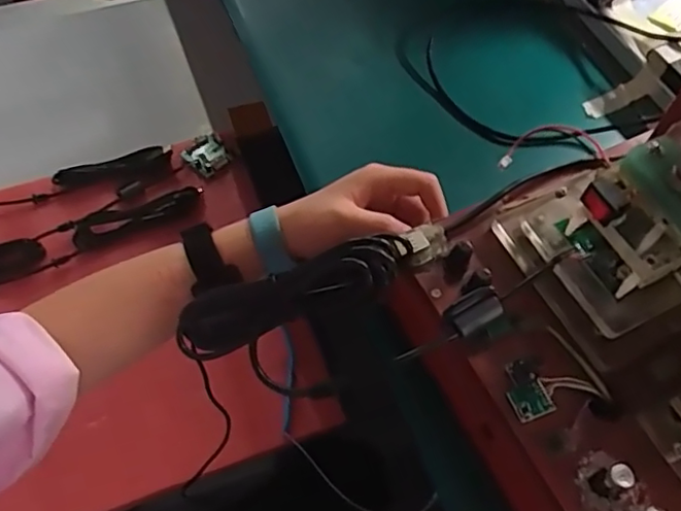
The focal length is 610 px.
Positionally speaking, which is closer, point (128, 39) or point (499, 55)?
point (499, 55)

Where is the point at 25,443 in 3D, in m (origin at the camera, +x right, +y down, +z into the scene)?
(-0.192, 0.114, 0.373)

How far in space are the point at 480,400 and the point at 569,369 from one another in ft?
0.176

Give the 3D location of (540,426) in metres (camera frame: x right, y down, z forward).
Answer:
(0.108, 0.092, 0.332)

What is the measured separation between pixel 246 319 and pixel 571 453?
20.0 centimetres

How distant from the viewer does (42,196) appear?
74.2cm

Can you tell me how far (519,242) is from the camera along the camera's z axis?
391 mm

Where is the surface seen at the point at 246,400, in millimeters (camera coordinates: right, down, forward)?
(-97, 150, 636)

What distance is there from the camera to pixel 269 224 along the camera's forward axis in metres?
0.434

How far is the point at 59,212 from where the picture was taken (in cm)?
73.5

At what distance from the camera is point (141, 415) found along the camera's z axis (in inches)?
24.75

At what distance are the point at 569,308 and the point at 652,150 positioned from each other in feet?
0.324

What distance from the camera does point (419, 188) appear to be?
1.404 ft

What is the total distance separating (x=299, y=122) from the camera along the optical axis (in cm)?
68.9

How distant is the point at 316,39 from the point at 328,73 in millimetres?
36

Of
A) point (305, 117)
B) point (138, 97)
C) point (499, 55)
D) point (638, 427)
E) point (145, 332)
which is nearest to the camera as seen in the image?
point (638, 427)

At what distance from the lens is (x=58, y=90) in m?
0.936

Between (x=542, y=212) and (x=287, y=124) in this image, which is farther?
(x=287, y=124)

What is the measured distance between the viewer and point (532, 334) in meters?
0.358

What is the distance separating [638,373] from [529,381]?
2.63 inches

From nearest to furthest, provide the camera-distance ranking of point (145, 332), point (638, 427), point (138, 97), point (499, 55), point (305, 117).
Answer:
point (638, 427)
point (145, 332)
point (499, 55)
point (305, 117)
point (138, 97)

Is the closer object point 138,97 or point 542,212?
point 542,212

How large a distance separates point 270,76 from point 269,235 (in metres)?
0.279
